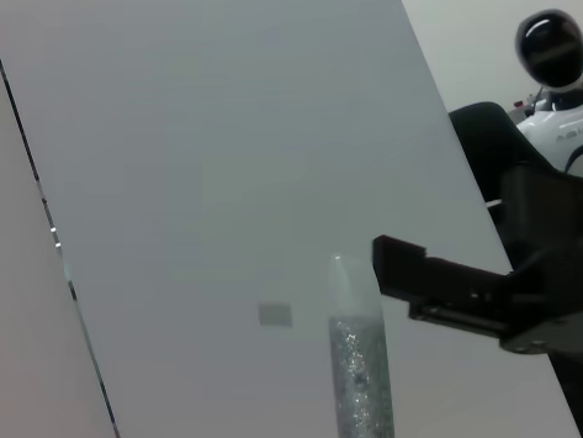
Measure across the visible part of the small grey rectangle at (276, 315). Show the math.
Actual size: about 2.9 cm
Edges: (259, 315), (291, 315)
Size in pixels = 291 - 259 = 32 px
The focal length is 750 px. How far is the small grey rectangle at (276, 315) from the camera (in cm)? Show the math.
Depth = focal length * actual size / size in pixels = 750 * 2.9 / 32 = 68.0 cm
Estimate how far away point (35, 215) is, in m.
0.760
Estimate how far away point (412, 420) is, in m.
0.641
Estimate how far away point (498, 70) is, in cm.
236.9
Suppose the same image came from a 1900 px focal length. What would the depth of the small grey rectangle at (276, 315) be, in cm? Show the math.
Depth = focal length * actual size / size in pixels = 1900 * 2.9 / 32 = 172.2 cm
